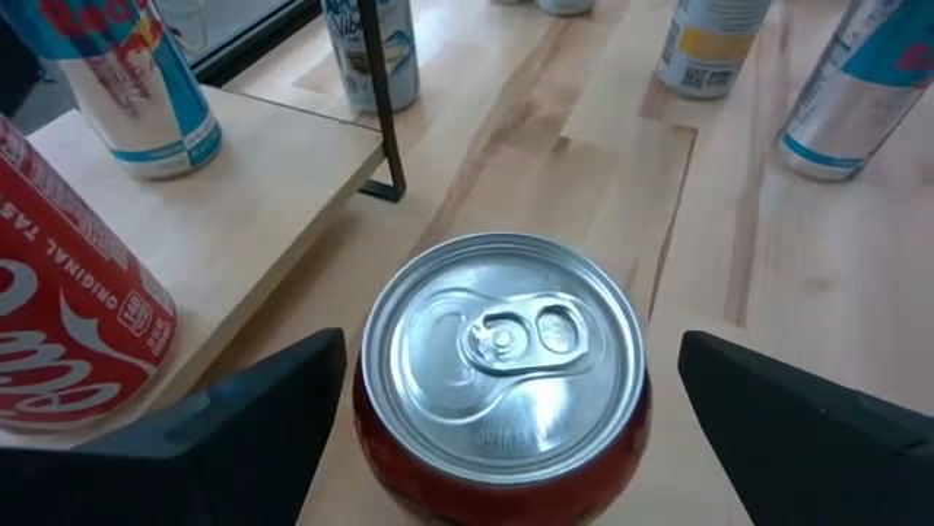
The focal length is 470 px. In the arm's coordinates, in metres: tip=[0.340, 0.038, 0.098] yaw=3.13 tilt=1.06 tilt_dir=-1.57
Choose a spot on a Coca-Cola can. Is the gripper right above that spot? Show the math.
Coca-Cola can: pixel (59, 306)
Spot straight below the gripper: (514, 350)
Gap right in the image ≈ -0.123 m
Gap up in the image ≈ 0.019 m
Image right, in the arm's axes = (cos(yaw), sin(yaw)) = (cos(3.13), sin(3.13)) = (-1.000, 0.012)
Image up, in the arm's axes = (-sin(yaw), cos(yaw)) = (-0.012, -1.000)
Move = gap right × image right + gap up × image up = -0.123 × (-1.000, 0.012) + 0.019 × (-0.012, -1.000) = (0.123, -0.020) m
Goal = tip + move = (0.340, 0.038) + (0.123, -0.020) = (0.463, 0.018) m
Length of the move = √(0.123² + (-0.020)²) = 0.125 m
Lined up (within 0.02 m)? 0.125 ≥ 0.02, so no
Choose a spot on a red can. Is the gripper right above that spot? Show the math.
Red can: pixel (505, 371)
Spot straight below the gripper: (514, 350)
Gap right in the image ≈ -0.003 m
Gap up in the image ≈ -0.015 m
Image right, in the arm's axes = (cos(yaw), sin(yaw)) = (cos(3.13), sin(3.13)) = (-1.000, 0.012)
Image up, in the arm's axes = (-sin(yaw), cos(yaw)) = (-0.012, -1.000)
Move = gap right × image right + gap up × image up = -0.003 × (-1.000, 0.012) + (-0.015) × (-0.012, -1.000) = (0.003, 0.015) m
Goal = tip + move = (0.340, 0.038) + (0.003, 0.015) = (0.343, 0.053) m
Length of the move = √(0.003² + 0.015²) = 0.015 m
Lined up (within 0.02 m)? 0.015 < 0.02, so yes
